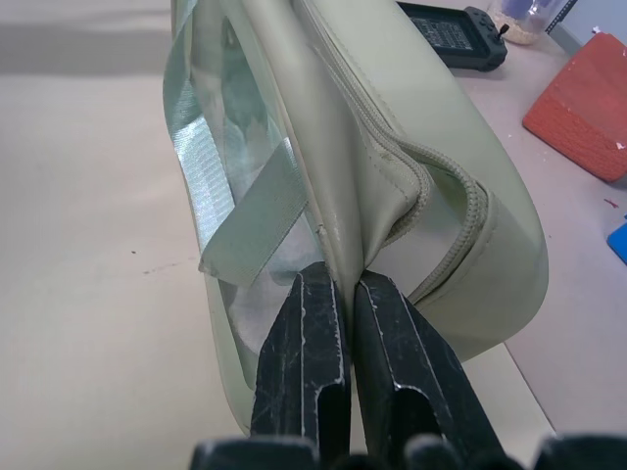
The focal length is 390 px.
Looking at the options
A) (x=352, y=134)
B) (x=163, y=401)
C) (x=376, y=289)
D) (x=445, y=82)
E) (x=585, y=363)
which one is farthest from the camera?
(x=585, y=363)

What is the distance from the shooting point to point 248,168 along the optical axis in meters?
0.172

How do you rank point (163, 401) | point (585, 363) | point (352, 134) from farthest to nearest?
point (585, 363) → point (163, 401) → point (352, 134)

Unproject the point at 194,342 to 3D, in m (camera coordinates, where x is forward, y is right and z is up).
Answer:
(0.221, -0.066, -0.061)

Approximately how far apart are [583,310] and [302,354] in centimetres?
33.2

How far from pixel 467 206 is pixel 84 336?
8.14 inches

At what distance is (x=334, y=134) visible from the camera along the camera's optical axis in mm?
97

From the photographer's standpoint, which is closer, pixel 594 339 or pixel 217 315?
pixel 217 315

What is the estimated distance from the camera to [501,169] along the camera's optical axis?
0.367 feet

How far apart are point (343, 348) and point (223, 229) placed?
0.089 m

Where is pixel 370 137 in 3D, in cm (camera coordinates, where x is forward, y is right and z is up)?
(11.0, 1.7, 2.8)

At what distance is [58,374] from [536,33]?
2.288 ft

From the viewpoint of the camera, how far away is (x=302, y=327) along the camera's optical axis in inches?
2.68

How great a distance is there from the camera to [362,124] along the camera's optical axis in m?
0.113

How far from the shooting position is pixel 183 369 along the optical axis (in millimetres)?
212

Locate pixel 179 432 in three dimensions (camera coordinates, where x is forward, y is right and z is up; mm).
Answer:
(195, -66, -100)

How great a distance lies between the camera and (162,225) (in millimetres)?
258

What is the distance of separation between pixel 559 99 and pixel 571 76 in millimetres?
71

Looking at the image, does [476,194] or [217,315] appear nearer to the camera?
[476,194]

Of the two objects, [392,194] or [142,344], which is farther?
[142,344]

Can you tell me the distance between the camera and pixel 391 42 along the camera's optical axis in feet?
0.459

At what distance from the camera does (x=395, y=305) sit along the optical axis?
0.245ft

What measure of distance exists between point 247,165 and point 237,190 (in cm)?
1.5
